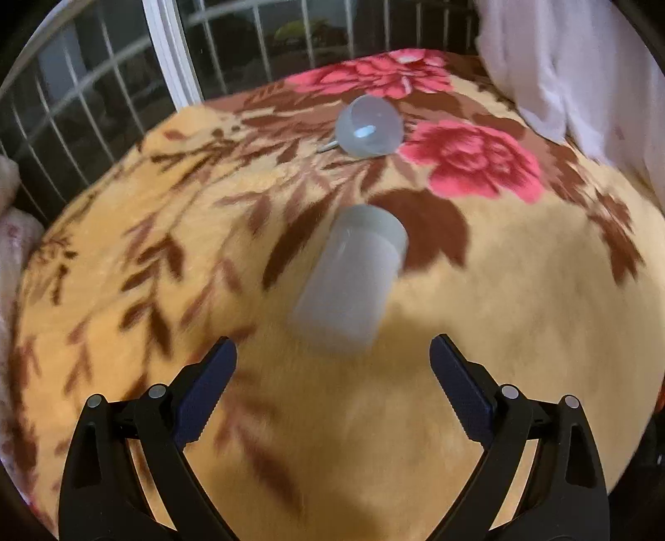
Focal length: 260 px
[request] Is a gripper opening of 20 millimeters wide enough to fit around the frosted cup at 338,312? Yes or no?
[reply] no
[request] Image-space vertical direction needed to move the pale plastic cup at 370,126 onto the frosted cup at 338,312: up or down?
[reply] down
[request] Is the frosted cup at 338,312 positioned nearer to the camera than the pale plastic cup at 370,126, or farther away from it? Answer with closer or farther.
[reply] closer
